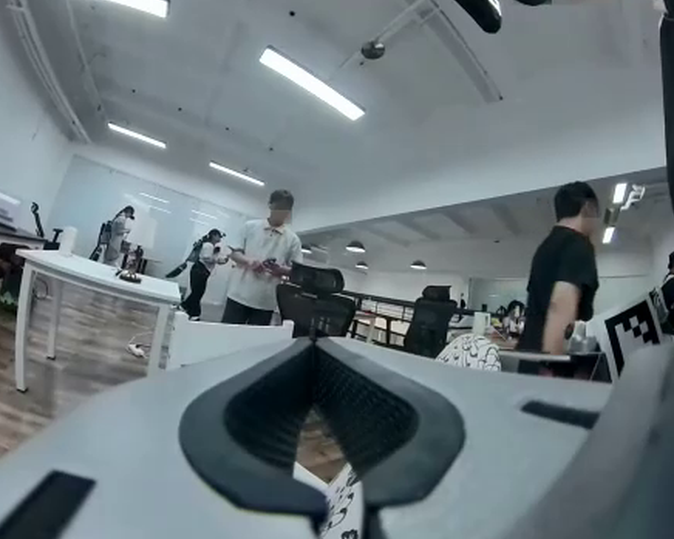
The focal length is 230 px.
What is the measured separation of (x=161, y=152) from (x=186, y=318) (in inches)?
233.42

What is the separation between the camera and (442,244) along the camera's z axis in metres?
6.246

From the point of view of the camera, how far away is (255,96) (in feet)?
9.949

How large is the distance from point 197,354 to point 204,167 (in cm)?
592.7

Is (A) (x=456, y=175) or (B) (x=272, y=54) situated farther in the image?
(A) (x=456, y=175)

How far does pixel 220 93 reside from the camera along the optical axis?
295.8 centimetres

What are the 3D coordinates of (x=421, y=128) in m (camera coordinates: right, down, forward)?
(1.339, -2.095, 3.081)

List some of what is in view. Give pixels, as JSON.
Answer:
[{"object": "printed fabric", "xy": [343, 525]}]

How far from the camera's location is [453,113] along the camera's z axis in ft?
8.632

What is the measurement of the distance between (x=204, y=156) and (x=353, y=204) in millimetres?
3972

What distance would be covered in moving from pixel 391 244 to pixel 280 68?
18.221ft

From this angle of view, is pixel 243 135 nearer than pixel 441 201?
No

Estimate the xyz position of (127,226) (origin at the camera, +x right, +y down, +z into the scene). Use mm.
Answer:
(-3710, -638, 3163)

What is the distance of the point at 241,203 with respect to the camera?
560.3cm

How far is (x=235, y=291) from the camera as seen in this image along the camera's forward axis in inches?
62.89

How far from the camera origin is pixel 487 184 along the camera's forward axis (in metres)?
2.286

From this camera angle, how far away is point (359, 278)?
6.651 m

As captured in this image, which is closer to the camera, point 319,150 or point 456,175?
point 456,175
